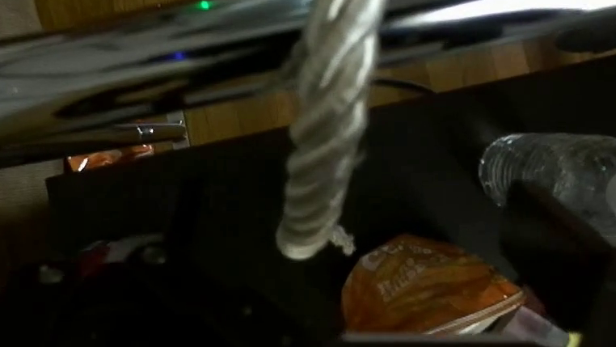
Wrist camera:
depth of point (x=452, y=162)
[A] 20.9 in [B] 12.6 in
A
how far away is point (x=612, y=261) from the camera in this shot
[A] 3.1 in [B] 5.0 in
B
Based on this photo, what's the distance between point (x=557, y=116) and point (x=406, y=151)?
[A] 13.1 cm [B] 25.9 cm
A
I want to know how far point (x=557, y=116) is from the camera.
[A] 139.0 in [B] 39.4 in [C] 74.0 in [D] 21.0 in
D
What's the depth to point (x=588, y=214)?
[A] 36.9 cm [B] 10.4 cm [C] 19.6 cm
A
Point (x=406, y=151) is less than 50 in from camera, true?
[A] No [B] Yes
B
